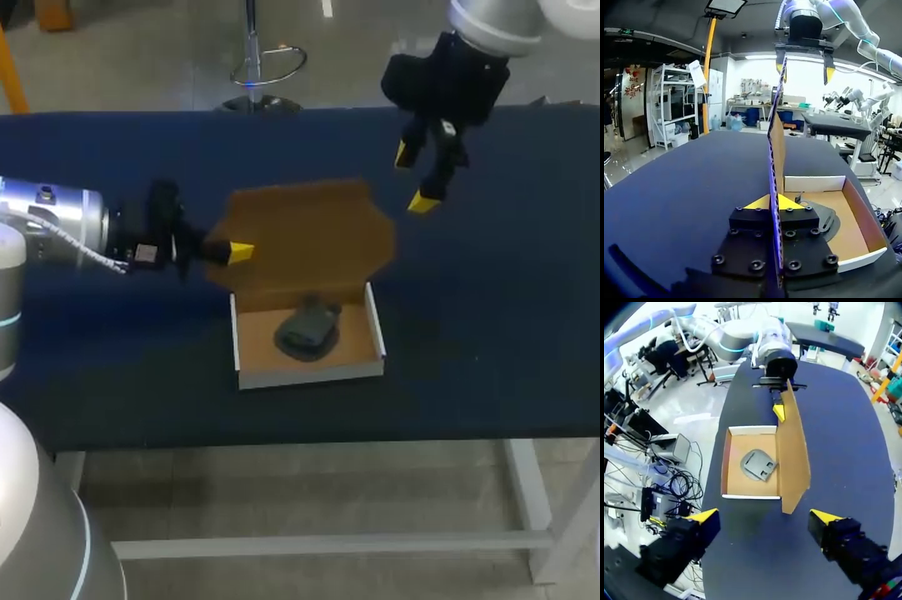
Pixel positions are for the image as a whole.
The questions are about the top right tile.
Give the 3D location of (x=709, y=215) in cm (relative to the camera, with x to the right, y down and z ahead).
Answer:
(-8.2, 11.8, 21.6)

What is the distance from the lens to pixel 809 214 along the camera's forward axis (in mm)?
72

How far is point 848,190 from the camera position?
21.9 cm

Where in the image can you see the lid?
[777,129]

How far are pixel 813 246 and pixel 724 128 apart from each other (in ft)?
14.833

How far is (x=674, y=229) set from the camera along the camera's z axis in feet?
0.574

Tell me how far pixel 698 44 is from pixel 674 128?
2708 millimetres

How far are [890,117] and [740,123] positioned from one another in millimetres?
5489

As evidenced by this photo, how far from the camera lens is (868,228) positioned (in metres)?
0.125

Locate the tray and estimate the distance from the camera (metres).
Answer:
[851, 220], 0.169 metres

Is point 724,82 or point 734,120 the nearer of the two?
point 734,120

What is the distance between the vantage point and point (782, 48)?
0.234 meters

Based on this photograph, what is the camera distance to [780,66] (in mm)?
225

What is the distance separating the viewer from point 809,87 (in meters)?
4.117

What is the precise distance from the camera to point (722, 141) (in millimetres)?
618

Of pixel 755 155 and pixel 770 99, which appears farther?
pixel 770 99

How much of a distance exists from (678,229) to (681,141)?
3.002 metres

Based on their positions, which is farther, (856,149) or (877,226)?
(856,149)

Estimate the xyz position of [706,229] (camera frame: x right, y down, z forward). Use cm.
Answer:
(-8.0, 13.0, 18.7)
